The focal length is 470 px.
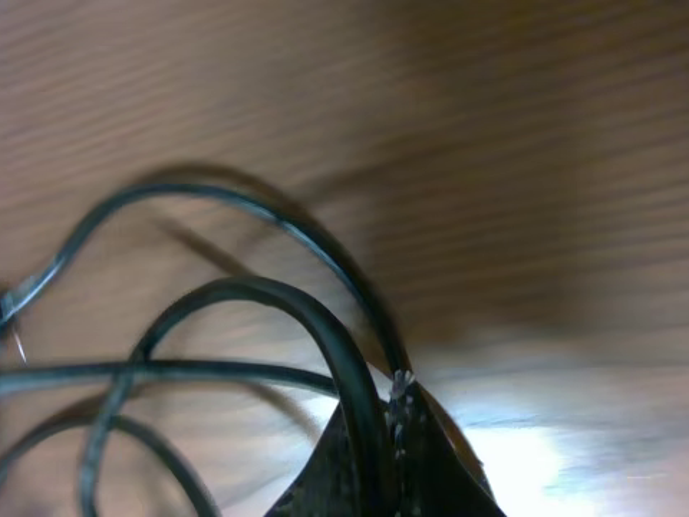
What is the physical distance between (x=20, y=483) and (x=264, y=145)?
14.8cm

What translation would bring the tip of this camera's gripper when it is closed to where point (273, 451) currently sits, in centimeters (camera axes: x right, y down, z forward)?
(-2.6, 2.4, 4.7)

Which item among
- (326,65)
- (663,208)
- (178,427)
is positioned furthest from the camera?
(178,427)

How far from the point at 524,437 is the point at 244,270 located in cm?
9.2

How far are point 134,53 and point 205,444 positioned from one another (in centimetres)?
12.3

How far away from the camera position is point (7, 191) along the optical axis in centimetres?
16.3

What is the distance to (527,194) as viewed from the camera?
118 millimetres

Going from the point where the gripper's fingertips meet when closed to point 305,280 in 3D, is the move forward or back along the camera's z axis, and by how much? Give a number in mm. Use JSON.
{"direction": "forward", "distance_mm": 41}

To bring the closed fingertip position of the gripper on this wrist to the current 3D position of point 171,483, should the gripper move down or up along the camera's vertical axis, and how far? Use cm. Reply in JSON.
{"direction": "down", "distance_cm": 3.8}

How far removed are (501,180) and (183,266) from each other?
0.10 meters

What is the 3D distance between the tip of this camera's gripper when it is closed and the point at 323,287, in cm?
4.9

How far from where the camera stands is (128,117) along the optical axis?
14.8 cm

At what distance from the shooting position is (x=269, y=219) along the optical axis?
13.8cm

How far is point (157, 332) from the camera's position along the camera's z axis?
0.15 m

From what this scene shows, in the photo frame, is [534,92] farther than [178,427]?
No

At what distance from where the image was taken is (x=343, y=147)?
130mm

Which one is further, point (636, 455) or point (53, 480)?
point (53, 480)

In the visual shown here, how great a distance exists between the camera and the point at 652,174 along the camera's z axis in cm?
11.0

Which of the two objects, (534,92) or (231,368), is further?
(231,368)

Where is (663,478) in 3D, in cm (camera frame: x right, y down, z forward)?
(8.1, 5.6, 11.3)

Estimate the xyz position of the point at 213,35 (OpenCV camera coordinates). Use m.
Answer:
(-0.039, -0.066, 0.139)

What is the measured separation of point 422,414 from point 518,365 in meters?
0.06

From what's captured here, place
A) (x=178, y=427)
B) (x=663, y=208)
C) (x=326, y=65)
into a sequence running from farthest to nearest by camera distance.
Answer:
1. (x=178, y=427)
2. (x=326, y=65)
3. (x=663, y=208)

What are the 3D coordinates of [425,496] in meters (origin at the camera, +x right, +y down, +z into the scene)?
(0.011, 0.032, 0.061)

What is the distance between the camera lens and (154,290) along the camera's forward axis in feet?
0.49

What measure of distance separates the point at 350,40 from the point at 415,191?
4.5 centimetres

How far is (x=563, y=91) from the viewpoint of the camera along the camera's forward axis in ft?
0.37
